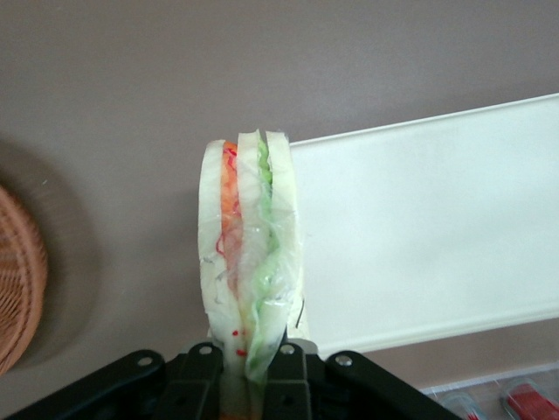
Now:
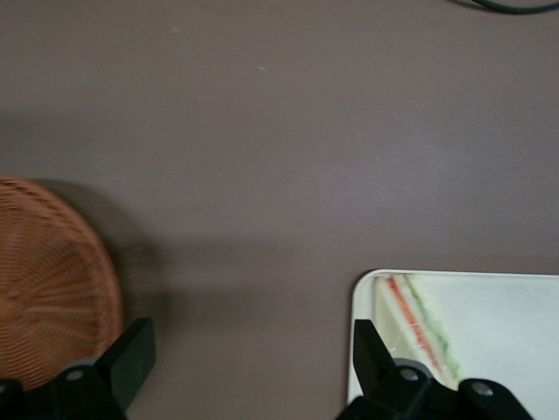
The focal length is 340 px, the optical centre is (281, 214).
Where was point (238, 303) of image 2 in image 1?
[156, 213]
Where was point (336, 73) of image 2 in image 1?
out of view
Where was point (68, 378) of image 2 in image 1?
on the gripper
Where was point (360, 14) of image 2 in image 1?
out of view
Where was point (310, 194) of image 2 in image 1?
[198, 88]
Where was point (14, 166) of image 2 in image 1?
out of view
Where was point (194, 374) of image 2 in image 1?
[134, 288]
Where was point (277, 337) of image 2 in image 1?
hidden
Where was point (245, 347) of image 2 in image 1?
[174, 254]
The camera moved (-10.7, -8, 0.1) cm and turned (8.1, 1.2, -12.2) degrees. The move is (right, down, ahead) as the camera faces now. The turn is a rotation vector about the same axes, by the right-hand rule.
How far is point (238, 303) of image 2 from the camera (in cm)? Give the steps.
Match in image 1: (156, 213)
Lens distortion: small
Without the rotation = (156, 213) rotated by (-8.1, -1.2, 12.2) degrees = (145, 234)
Parallax in x = 145 - 238 = -93 px
Pixels from centre = 145 - 281 = -136 px
Depth = (focal length · move right - pixels from centre · move ahead) / parallax = (340 · (-10.7) - (-136) · 0.1) / (-93) = (-3638 - (-13.6)) / (-93) = -3624.4 / (-93) = 39.0 cm
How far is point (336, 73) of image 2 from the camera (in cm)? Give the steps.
Match in image 1: out of view, so can't triangulate
Depth ≈ 38.4 cm
